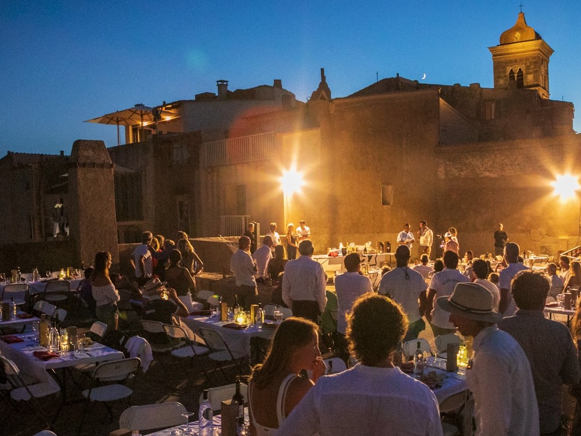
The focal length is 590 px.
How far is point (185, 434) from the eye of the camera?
423 cm

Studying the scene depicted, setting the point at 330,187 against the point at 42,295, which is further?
the point at 330,187

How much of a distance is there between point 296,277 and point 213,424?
367 cm

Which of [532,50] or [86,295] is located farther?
[532,50]

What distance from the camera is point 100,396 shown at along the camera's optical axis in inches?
240

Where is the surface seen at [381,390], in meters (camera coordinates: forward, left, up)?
(2.50, -0.39, -0.74)

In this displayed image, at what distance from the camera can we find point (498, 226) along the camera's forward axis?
65.7 ft

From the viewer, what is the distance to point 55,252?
14.1m

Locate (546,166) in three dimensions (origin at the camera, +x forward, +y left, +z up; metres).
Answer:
(19.39, -8.45, 1.70)

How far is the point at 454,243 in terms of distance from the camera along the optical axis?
54.2ft

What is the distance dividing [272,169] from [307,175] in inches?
67.1

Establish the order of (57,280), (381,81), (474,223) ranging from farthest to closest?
(381,81), (474,223), (57,280)

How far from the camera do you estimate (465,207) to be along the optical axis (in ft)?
68.4

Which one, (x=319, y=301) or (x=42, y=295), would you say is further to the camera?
(x=42, y=295)

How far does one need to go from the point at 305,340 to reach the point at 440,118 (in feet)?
66.0

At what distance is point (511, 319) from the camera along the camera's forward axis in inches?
152

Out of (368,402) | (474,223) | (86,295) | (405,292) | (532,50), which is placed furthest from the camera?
(532,50)

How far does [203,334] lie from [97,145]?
8.50 metres

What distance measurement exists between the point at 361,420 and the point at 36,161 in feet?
104

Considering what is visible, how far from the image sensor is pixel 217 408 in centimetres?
483

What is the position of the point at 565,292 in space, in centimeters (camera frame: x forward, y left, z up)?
(1035, -484, -132)

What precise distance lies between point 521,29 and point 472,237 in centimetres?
2881

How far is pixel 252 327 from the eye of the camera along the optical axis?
25.8 feet
